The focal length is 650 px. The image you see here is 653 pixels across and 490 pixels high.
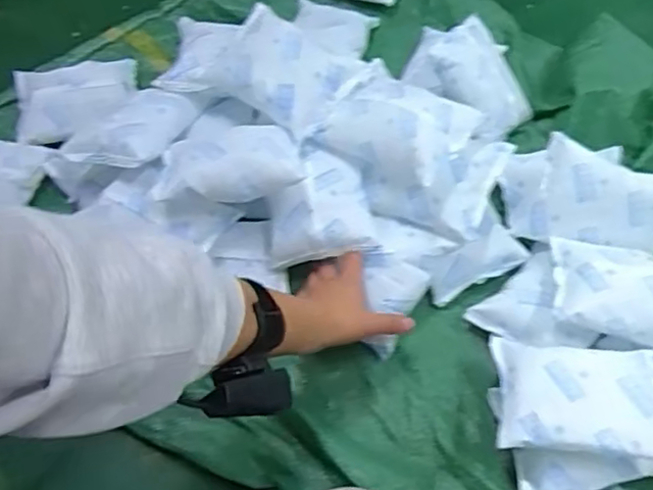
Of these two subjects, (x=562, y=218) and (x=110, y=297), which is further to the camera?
(x=562, y=218)

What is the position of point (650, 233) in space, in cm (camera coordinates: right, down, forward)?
(34.4, -1.2, 69.3)

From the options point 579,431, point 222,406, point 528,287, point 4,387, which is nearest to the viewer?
point 4,387

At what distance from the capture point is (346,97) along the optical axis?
690 mm

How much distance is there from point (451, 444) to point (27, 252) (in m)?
0.479

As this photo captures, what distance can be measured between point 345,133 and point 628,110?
36.5 centimetres

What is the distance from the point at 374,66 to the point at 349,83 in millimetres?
53

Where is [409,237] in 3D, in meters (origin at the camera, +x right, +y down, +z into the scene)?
(0.087, -0.008, 0.681)

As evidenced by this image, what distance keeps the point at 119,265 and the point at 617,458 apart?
47.2 centimetres

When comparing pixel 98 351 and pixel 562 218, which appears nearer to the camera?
pixel 98 351

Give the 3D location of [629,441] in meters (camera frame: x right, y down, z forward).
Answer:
(0.257, 0.167, 0.555)

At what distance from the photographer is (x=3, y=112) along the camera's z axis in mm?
836

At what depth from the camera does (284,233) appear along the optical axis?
0.672 meters

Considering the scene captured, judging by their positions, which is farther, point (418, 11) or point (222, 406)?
point (418, 11)

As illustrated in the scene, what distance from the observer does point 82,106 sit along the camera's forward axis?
80.2cm

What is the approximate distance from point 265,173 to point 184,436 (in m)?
0.265

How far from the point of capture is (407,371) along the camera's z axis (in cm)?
68.4

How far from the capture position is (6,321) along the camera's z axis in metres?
0.265

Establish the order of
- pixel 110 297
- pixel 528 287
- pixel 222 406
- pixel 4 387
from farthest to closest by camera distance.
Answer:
pixel 528 287 > pixel 222 406 > pixel 110 297 > pixel 4 387

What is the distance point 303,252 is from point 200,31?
0.307m

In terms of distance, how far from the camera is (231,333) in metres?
0.441

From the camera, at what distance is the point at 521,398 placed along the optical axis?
583mm

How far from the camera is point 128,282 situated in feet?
1.134
